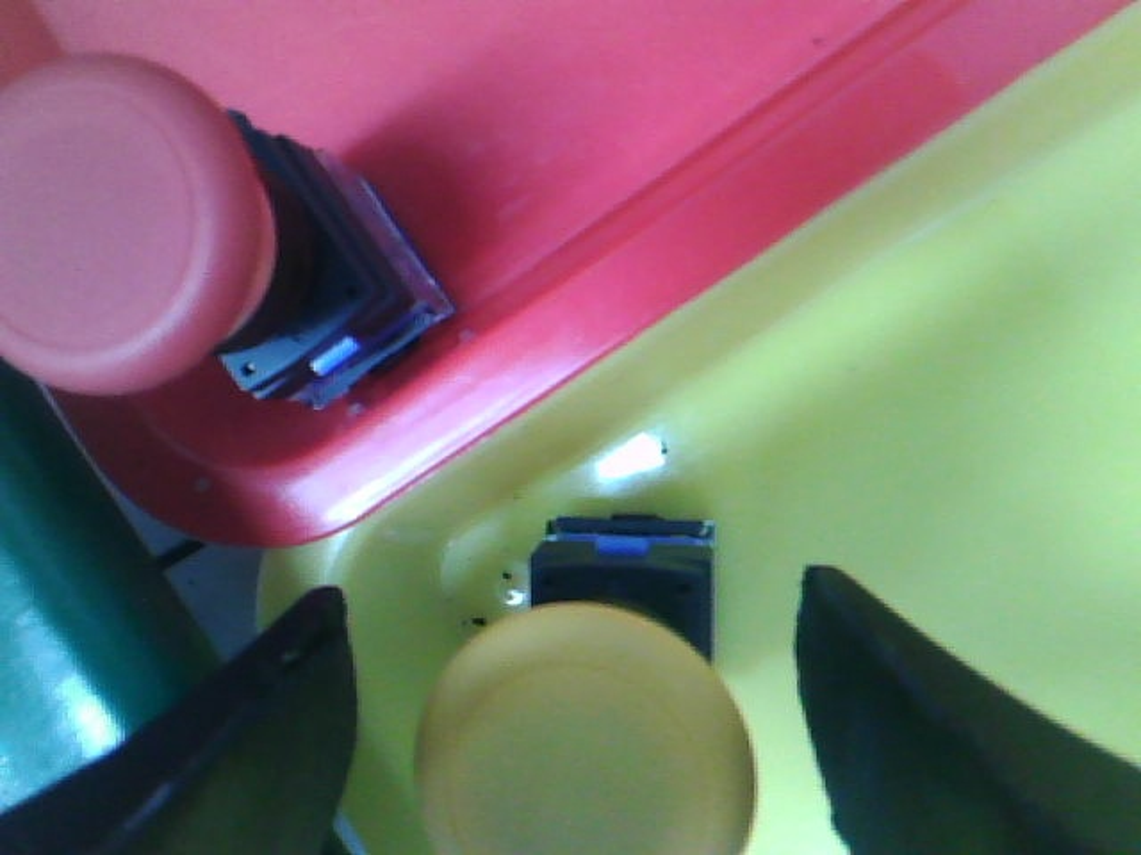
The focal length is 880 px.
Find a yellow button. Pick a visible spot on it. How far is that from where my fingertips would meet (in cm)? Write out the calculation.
Where the fingertips would meet: at (587, 647), depth ≈ 11.7 cm
Yellow button: at (587, 734), depth ≈ 9.5 cm
Ahead = object depth - fingertip depth = 9.5 - 11.7 = -2.2 cm
Right of the fingertips ≈ -0.1 cm
Down from the fingertips ≈ 0.3 cm
Total distance = √(ahead² + right² + down²) = √((-2.2)² + (-0.1)² + 0.3²) = 2.2 cm
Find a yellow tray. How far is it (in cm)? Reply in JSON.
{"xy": [927, 394], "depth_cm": 16.2}
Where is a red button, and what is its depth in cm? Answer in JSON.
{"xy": [125, 221], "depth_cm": 9.8}
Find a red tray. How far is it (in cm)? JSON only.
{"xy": [589, 161], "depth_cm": 16.8}
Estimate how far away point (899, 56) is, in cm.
13.0
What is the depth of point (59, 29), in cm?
18.3
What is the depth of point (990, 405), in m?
0.16
